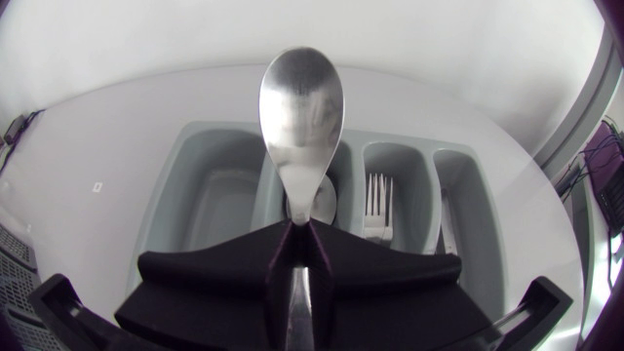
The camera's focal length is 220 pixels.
0.6 in wide hole, the spoon @ (x=302, y=100) pass or not No.
Camera-to-grey drawer organizer @ (x=217, y=195) range? Round it. 8 in.
What is the distance between the grey drawer organizer @ (x=217, y=195) and the spoon @ (x=302, y=100), measured point to point? Round it. 6 in.
